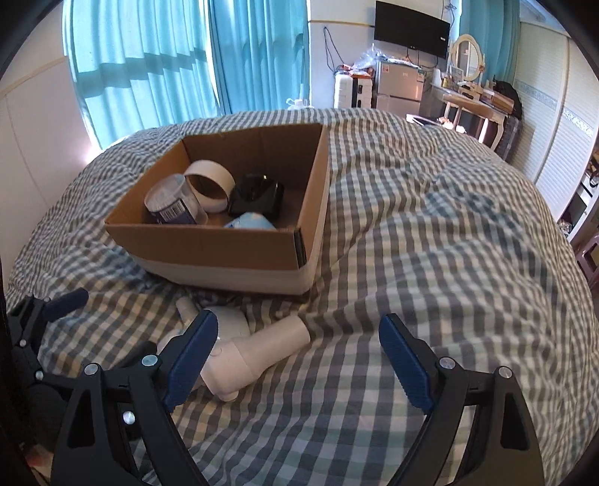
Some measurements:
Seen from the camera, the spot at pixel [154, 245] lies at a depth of 0.182 meters.
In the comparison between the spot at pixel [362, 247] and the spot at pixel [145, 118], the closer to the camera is the spot at pixel [362, 247].
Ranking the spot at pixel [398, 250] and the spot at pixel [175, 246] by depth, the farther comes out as the spot at pixel [398, 250].
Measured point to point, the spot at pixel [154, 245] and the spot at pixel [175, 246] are 0.027 meters apart.
